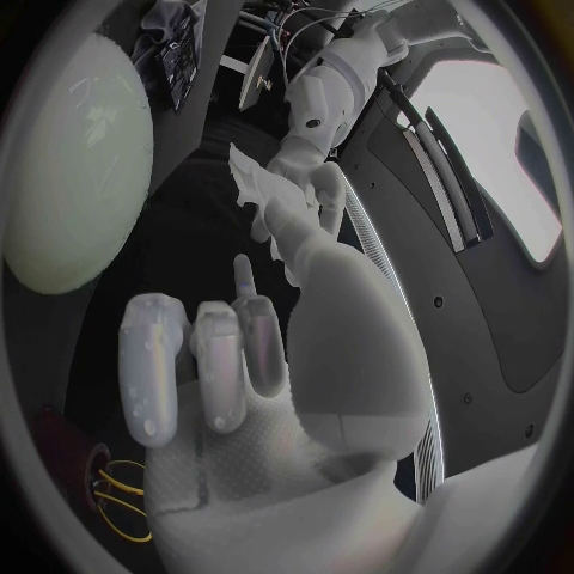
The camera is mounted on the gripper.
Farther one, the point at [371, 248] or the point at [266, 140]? point at [266, 140]
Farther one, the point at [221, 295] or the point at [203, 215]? point at [203, 215]
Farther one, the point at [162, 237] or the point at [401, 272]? point at [401, 272]
